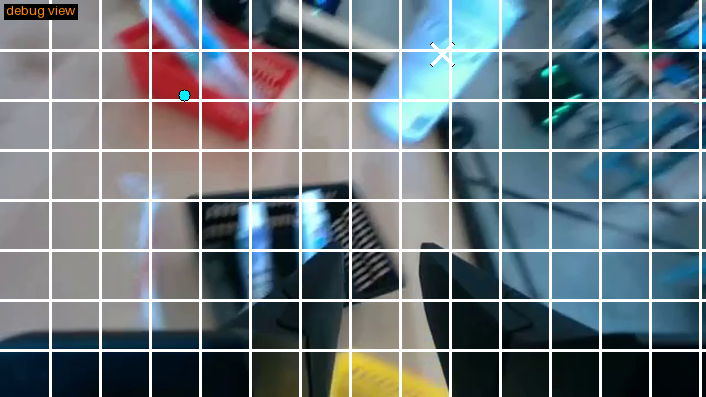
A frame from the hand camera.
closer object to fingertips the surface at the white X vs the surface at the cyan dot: The surface at the cyan dot
